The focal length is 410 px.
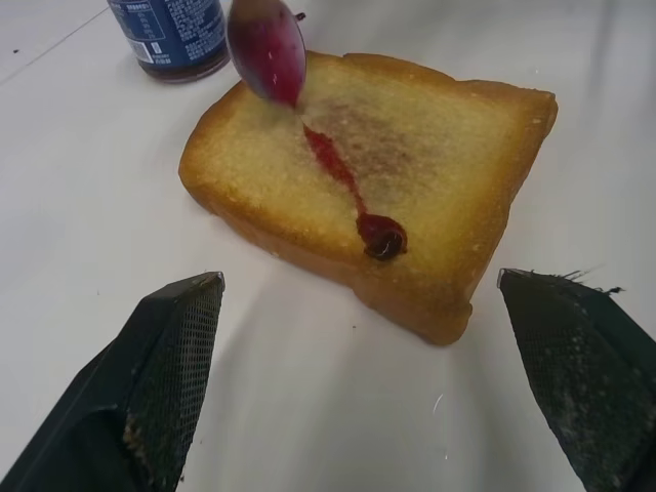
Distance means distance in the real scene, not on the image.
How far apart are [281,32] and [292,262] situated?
0.083m

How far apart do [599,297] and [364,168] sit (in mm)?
97

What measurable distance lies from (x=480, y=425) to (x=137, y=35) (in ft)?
0.781

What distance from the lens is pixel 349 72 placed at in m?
0.189

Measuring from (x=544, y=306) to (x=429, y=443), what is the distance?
6.1cm

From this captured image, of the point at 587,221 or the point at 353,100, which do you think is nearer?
the point at 587,221

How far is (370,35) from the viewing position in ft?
0.787

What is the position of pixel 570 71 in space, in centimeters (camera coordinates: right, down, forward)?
(12.2, -9.1, 20.0)

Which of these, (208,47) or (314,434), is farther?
(208,47)

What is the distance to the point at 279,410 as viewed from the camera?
0.426ft

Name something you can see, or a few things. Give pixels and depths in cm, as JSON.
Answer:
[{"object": "small slim silvery metal spoon", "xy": [269, 48], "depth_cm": 14.2}]

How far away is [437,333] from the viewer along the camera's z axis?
12.6 cm

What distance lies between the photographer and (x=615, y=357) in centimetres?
6.1

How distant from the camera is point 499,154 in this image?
148 mm

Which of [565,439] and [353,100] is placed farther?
[353,100]

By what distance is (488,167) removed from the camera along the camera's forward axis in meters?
0.146

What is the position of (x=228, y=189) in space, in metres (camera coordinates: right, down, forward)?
(-0.038, -0.025, 0.160)

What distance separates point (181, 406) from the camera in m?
0.077
